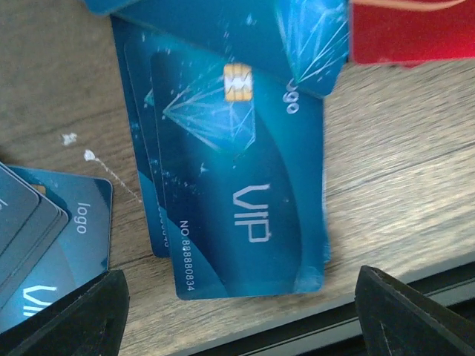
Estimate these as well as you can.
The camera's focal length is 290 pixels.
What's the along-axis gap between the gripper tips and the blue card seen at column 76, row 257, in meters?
0.012 m
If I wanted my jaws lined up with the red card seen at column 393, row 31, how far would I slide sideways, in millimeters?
right by 46 mm
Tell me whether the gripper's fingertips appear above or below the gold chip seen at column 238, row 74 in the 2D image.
below
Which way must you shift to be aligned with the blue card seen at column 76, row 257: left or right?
left
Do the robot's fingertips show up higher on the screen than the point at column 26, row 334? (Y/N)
Y
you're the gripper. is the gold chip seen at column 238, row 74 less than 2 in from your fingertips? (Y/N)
N
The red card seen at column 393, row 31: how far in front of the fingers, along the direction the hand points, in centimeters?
2.6 cm
